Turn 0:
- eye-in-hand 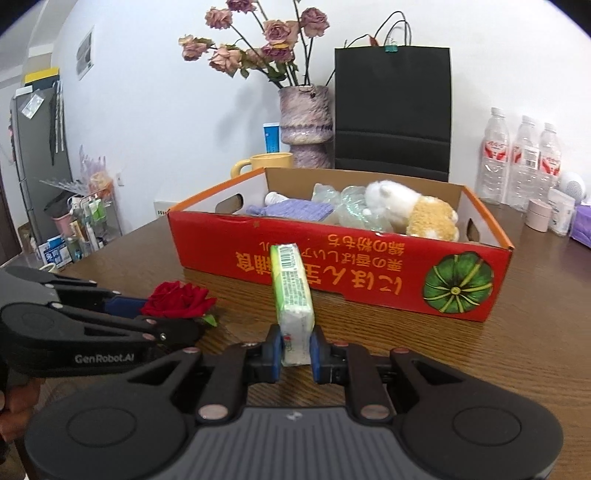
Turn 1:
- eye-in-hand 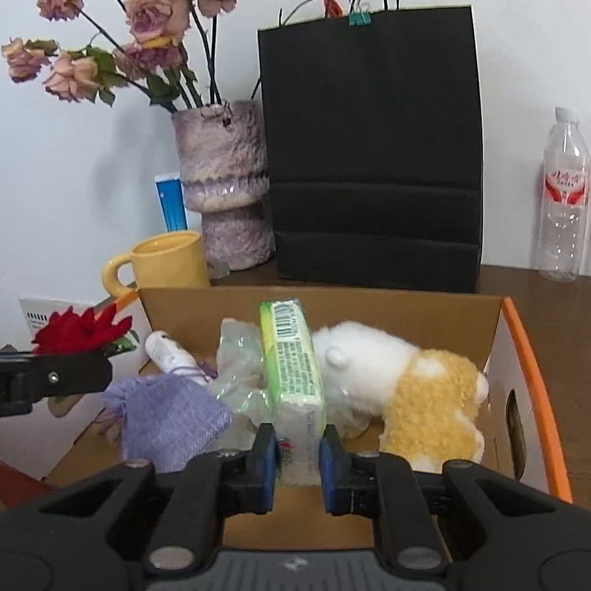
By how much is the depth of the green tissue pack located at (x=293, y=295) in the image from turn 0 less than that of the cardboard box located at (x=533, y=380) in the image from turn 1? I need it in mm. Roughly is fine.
70 millimeters
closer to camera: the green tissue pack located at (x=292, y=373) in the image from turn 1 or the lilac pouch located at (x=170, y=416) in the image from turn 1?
The green tissue pack
